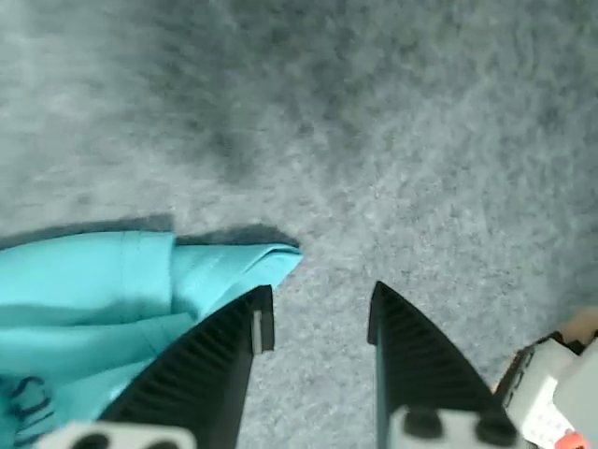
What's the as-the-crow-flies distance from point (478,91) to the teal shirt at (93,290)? 156 mm.
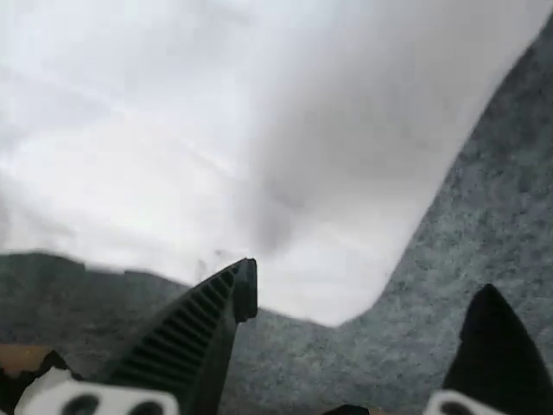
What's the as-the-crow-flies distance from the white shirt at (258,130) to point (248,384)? 163 mm.
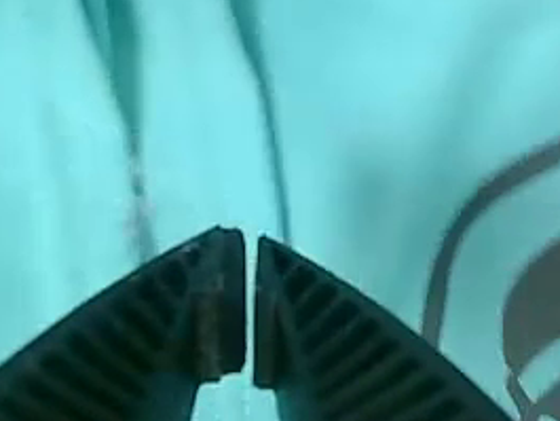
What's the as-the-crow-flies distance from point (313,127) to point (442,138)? 21 mm.
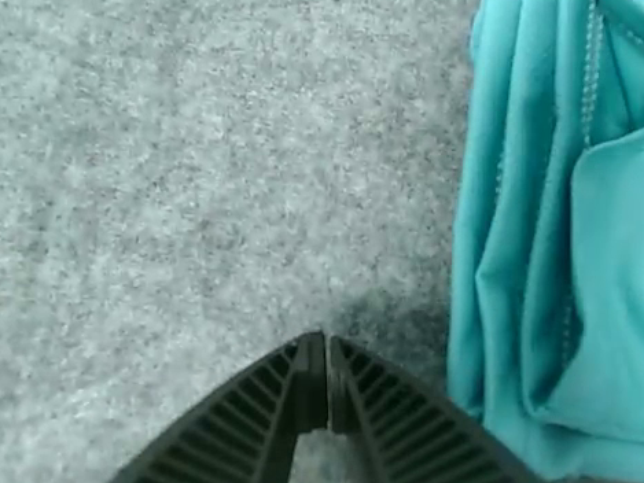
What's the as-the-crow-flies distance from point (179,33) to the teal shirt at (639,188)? 113 mm.
